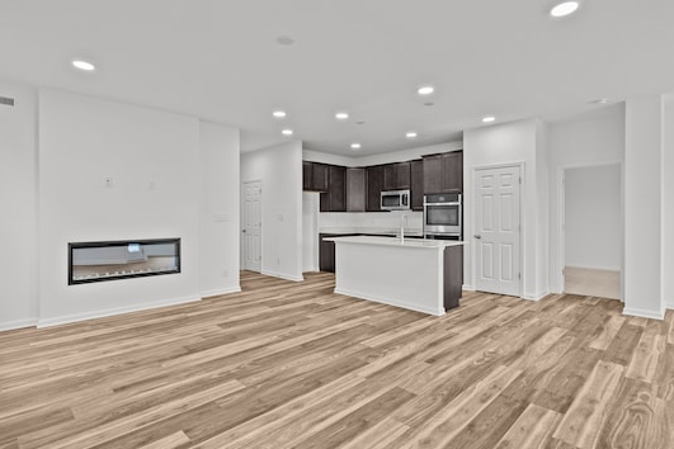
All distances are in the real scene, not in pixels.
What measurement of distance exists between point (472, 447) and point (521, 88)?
12.6 ft

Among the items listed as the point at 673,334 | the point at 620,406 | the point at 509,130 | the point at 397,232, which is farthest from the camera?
the point at 397,232

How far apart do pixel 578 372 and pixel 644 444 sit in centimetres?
98

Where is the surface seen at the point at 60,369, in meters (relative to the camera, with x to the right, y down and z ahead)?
(-2.32, 1.22, 3.06)

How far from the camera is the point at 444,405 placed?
2.51 metres

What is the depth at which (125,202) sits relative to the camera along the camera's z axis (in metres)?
4.82

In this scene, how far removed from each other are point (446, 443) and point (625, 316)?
403 centimetres

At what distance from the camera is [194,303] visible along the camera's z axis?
17.6ft

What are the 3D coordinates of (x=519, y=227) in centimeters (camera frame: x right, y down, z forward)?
(285, 5, 576)

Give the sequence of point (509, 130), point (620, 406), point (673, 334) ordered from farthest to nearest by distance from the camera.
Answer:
point (509, 130)
point (673, 334)
point (620, 406)

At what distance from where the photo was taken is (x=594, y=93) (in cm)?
444

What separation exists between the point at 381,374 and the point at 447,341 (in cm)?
109

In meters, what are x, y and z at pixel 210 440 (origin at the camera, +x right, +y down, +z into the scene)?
(-0.73, 1.23, 2.09)

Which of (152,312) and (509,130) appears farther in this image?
(509,130)

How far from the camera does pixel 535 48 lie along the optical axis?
3.25 m

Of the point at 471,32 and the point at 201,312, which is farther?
the point at 201,312

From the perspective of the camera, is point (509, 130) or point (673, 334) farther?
point (509, 130)

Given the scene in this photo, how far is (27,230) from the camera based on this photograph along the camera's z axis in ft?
13.8

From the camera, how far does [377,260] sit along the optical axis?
5.53m

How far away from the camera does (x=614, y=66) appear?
3.65 m

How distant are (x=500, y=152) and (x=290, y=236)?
164 inches

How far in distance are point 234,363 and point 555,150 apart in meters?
5.80

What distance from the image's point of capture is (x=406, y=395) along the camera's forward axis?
8.65 ft
